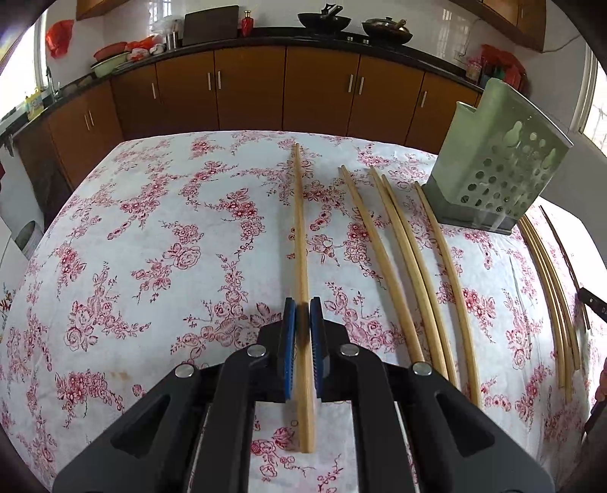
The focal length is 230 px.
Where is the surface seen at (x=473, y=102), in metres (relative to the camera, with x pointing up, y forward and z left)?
(0.885, 0.945, -1.048)

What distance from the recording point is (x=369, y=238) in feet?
0.56

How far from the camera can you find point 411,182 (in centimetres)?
22.7

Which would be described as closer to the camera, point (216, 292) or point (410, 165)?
point (216, 292)

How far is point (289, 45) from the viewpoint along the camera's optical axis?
2.741 ft

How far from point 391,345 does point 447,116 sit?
59.64 inches

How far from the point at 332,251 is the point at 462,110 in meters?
0.16

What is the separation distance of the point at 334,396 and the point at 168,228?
0.531 feet

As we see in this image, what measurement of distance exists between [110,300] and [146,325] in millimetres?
38

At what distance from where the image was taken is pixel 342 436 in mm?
86

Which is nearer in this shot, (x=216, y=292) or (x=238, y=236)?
(x=216, y=292)

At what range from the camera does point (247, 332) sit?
119mm

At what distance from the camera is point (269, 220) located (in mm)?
173

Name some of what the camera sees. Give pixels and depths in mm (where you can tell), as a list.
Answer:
- floral tablecloth [152,228]: 158 mm
- single wooden chopstick [301,235]: 162 mm
- pale green perforated utensil holder [501,167]

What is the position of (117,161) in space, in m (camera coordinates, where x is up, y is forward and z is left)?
(0.114, 0.225, 0.250)

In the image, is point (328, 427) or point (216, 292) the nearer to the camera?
point (328, 427)

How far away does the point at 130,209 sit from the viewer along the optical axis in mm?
169

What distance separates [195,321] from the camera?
0.390 feet
